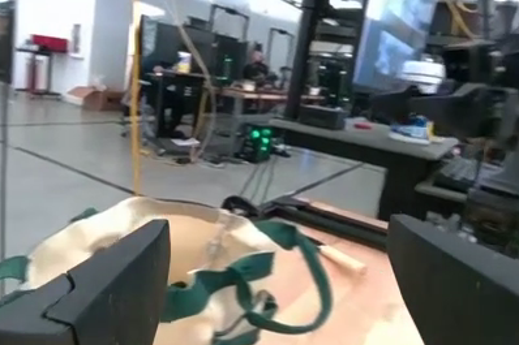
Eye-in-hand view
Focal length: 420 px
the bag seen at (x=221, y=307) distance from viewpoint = 255 mm.
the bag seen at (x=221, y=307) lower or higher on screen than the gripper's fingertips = Lower.
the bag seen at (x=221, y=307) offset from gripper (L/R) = 20 mm left.
